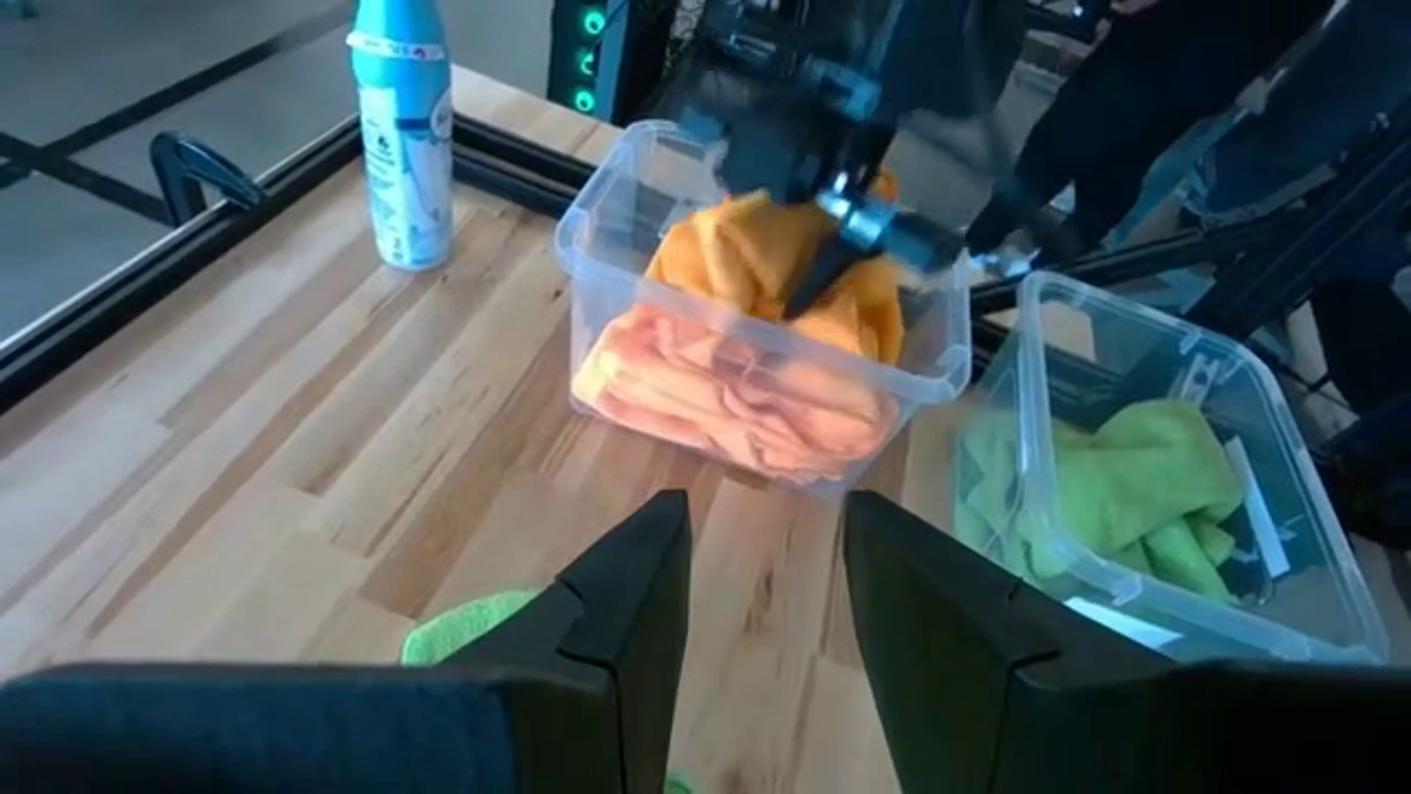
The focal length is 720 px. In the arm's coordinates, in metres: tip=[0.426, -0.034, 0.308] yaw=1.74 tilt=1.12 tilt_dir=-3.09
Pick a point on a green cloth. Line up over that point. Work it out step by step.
Green cloth: pixel (1149, 481)
Going straight down, the gripper lands: below the picture
Error right in the picture ≈ 0.308 m
Error up in the picture ≈ 0.203 m
Picture right, in the arm's axes = (cos(yaw), sin(yaw)) = (cos(1.74), sin(1.74)) = (-0.168, 0.986)
Picture up, in the arm's axes = (-sin(yaw), cos(yaw)) = (-0.986, -0.168)
Move = error right * picture right + error up * picture up = 0.308 * (-0.168, 0.986) + 0.203 * (-0.986, -0.168) = (-0.252, 0.270) m
Target = tip + move = (0.426, -0.034) + (-0.252, 0.270) = (0.174, 0.236) m
Length of the move = sqrt((-0.252)^2 + 0.270^2) = 0.369 m
Lined up already (within 0.02 m)? 0.369 >= 0.02, so no
